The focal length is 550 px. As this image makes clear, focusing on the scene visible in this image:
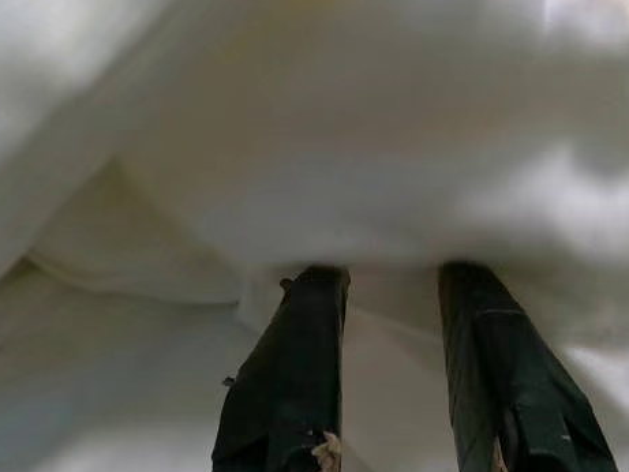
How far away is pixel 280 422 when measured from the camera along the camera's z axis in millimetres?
66

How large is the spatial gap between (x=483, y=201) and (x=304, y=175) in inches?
1.03

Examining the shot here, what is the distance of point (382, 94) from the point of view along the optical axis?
69 mm

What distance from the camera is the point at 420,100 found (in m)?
0.069

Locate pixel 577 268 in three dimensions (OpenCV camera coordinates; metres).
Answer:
(0.043, 0.005, 0.089)

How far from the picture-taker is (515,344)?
74mm

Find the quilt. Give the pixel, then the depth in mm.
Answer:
(347, 123), 73 mm

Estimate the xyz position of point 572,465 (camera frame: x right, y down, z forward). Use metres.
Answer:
(0.029, 0.025, 0.062)

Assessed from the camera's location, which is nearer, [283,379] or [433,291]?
[283,379]

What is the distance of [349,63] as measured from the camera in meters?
0.066

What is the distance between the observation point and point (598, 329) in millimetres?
100

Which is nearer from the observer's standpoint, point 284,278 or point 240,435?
point 240,435

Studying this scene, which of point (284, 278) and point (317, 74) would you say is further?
point (284, 278)

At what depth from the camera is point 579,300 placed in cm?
9.5

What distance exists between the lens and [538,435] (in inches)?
2.52

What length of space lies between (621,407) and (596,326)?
0.060ft
